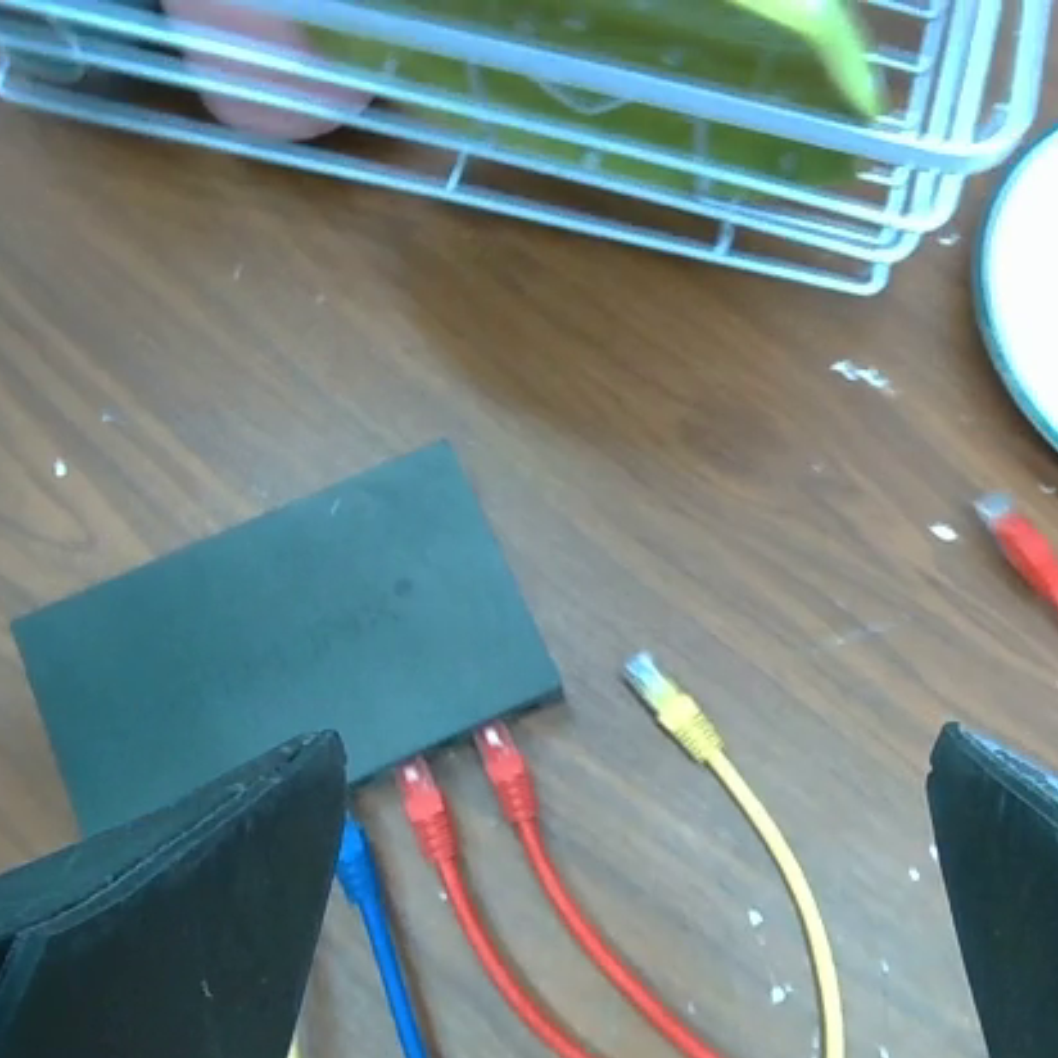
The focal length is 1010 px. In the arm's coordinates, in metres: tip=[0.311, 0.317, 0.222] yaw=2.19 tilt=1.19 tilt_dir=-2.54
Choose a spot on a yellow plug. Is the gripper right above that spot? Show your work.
Yellow plug: pixel (658, 692)
Spot straight below the gripper: (613, 870)
Offset right in the picture ~ 0.015 m
Offset up in the picture ~ 0.061 m
Picture right, in the arm's axes = (cos(yaw), sin(yaw)) = (cos(2.19), sin(2.19)) = (-0.580, 0.814)
Picture up, in the arm's axes = (-sin(yaw), cos(yaw)) = (-0.814, -0.580)
Move = offset right * picture right + offset up * picture up = 0.015 * (-0.580, 0.814) + 0.061 * (-0.814, -0.580) = (-0.058, -0.023) m
Goal = tip + move = (0.311, 0.317) + (-0.058, -0.023) = (0.253, 0.294) m
Distance to move = sqrt((-0.058)**2 + (-0.023)**2) = 0.062 m
Lined up (within 0.02 m)? 0.062 >= 0.02, so no
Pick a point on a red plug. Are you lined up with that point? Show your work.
Red plug: pixel (504, 763)
Spot straight below the gripper: (613, 870)
Offset right in the picture ~ -0.037 m
Offset up in the picture ~ 0.034 m
Picture right, in the arm's axes = (cos(yaw), sin(yaw)) = (cos(2.19), sin(2.19)) = (-0.580, 0.814)
Picture up, in the arm's axes = (-sin(yaw), cos(yaw)) = (-0.814, -0.580)
Move = offset right * picture right + offset up * picture up = -0.037 * (-0.580, 0.814) + 0.034 * (-0.814, -0.580) = (-0.006, -0.050) m
Goal = tip + move = (0.311, 0.317) + (-0.006, -0.050) = (0.305, 0.267) m
Distance to move = sqrt((-0.006)**2 + (-0.050)**2) = 0.050 m
Lined up (within 0.02 m)? 0.050 >= 0.02, so no
